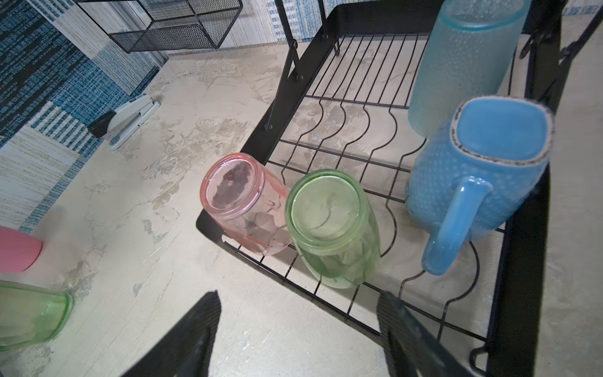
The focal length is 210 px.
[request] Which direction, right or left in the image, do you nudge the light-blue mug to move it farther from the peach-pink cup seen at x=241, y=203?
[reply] Right
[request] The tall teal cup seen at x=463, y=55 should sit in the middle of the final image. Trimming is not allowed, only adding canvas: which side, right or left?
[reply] Right
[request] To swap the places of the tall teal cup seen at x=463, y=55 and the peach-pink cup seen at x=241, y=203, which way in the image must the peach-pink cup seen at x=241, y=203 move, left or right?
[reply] Right
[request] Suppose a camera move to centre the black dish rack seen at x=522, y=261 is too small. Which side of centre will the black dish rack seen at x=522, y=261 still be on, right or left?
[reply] Right
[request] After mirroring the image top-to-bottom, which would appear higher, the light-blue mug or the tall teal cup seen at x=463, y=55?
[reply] The light-blue mug
